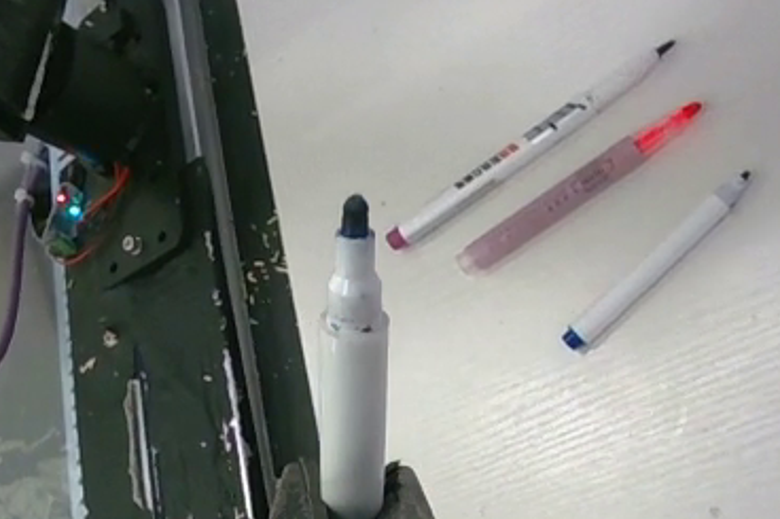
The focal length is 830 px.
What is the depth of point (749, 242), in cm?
28.1
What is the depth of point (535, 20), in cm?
34.6
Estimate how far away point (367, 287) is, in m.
0.10
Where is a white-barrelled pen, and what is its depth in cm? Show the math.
Location: (598, 318)
Endpoints: (570, 347), (749, 172)
Size in pixels = √((749 - 570)² + (347 - 172)²) = 250 px
Physical size ≈ 8.5 cm
Depth = focal length × physical size / size in pixels = 830 × 8.5 / 250 = 28.2 cm
